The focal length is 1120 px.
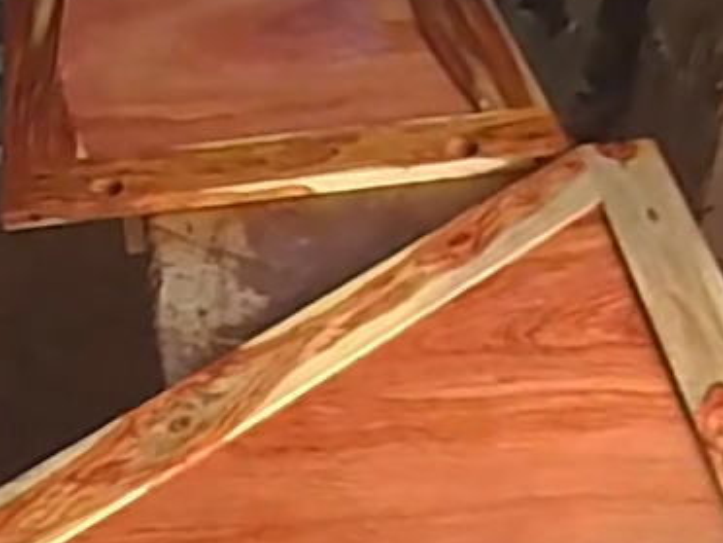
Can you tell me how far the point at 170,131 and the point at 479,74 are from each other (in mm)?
348

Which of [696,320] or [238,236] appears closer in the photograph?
[696,320]

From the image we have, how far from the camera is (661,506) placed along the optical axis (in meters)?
0.85

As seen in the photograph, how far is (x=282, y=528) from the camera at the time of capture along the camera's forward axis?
0.84m

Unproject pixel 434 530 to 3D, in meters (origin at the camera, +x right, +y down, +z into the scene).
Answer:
(0.056, 0.197, 0.848)

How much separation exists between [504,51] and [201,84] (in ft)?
1.14

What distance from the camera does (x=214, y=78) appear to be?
1.31 meters

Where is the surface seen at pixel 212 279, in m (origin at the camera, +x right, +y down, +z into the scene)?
(-0.143, 0.008, 1.079)

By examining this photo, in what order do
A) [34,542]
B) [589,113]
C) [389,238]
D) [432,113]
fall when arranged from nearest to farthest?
[34,542] < [389,238] < [432,113] < [589,113]

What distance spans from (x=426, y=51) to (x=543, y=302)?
427mm

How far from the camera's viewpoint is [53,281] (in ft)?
6.96

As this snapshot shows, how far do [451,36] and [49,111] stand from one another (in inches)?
18.54

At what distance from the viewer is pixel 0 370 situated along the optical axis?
1996 millimetres

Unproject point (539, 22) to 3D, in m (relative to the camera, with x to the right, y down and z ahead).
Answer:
(0.321, -0.450, 2.135)

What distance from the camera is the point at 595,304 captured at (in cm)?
102.7

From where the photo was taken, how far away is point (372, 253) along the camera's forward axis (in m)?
1.11

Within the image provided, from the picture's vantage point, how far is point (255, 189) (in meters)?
1.16

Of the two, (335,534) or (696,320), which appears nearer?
(335,534)

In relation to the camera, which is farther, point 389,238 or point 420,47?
point 420,47

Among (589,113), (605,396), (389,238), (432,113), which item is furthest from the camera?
(589,113)

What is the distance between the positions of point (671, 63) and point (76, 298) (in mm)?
1114

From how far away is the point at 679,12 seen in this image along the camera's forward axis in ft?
5.94

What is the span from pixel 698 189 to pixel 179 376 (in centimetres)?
108.6
